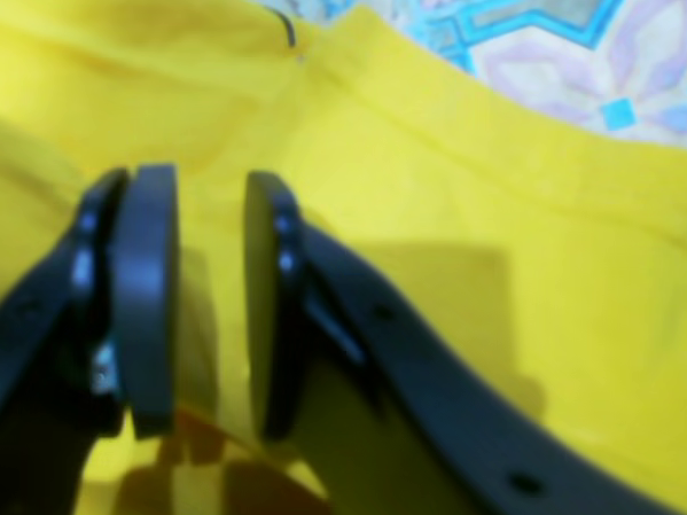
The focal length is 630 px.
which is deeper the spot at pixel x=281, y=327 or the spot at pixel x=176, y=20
The spot at pixel x=176, y=20
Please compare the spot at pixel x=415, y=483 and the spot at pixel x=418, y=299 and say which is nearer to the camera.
The spot at pixel x=415, y=483
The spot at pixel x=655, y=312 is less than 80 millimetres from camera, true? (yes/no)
No
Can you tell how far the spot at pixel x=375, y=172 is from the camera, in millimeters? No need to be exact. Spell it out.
One hundred eighty millimetres
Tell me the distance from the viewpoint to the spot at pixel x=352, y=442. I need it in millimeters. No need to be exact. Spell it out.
Eighty-two millimetres
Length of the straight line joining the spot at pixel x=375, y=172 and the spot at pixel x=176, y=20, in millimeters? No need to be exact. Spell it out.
Seventy-three millimetres
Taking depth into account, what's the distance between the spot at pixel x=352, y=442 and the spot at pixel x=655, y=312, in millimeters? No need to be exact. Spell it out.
One hundred thirty-two millimetres
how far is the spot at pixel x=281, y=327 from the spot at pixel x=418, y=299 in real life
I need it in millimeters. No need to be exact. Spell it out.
Ninety-two millimetres
